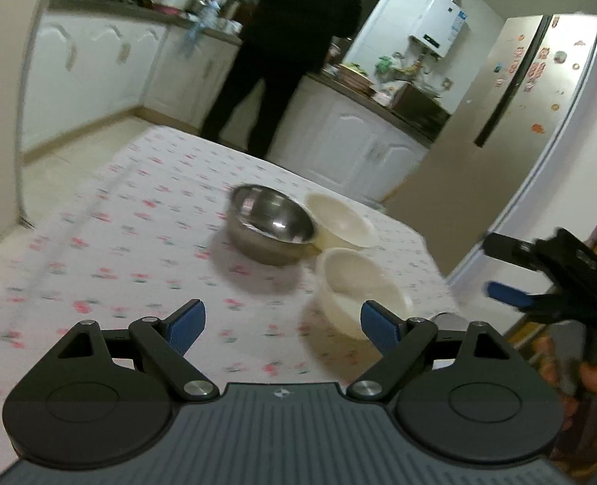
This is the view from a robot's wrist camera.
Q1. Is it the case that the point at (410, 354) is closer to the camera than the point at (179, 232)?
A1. yep

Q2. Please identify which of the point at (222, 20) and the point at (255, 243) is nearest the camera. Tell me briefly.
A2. That would be the point at (255, 243).

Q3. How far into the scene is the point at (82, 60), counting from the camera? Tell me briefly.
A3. Around 78.1 centimeters.

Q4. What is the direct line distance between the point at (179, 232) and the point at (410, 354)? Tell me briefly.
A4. About 20.2 centimeters, straight-line.

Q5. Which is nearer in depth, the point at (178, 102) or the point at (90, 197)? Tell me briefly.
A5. The point at (90, 197) is closer to the camera.

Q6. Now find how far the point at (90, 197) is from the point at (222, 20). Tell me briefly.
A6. approx 179.1 centimeters

